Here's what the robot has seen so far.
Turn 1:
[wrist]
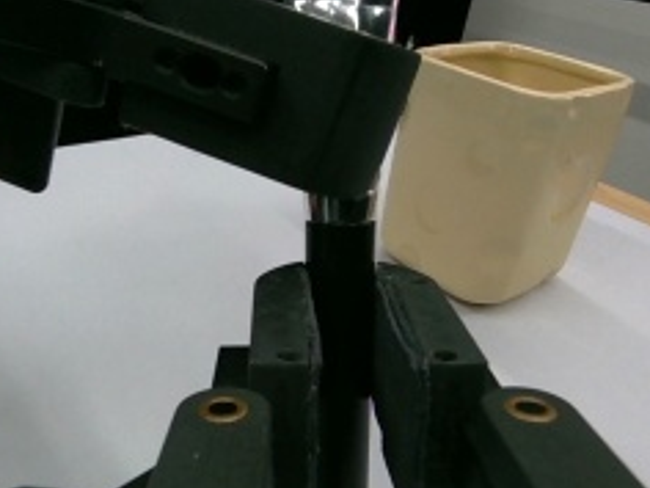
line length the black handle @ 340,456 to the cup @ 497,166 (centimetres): 19.8
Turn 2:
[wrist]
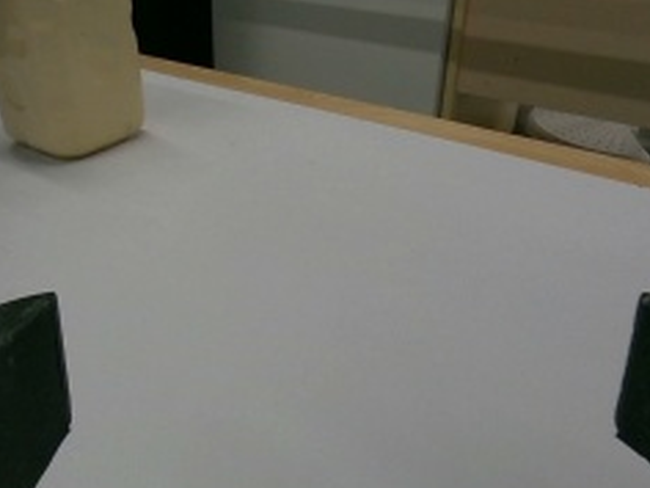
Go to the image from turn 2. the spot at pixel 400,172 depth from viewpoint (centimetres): 39.7
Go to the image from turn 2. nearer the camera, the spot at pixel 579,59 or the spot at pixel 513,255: spot at pixel 513,255
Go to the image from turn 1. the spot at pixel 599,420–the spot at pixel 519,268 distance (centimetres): 7.8
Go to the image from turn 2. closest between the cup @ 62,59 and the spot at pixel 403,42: cup @ 62,59
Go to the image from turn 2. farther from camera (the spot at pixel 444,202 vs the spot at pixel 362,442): spot at pixel 444,202
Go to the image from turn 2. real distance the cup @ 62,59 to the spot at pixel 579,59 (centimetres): 128.9
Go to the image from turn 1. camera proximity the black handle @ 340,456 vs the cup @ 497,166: black handle
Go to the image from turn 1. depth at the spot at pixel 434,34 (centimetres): 148.3
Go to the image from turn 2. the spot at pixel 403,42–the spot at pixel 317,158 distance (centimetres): 125.8
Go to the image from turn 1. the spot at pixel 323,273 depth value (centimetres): 8.7
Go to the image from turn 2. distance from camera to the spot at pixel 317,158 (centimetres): 41.2
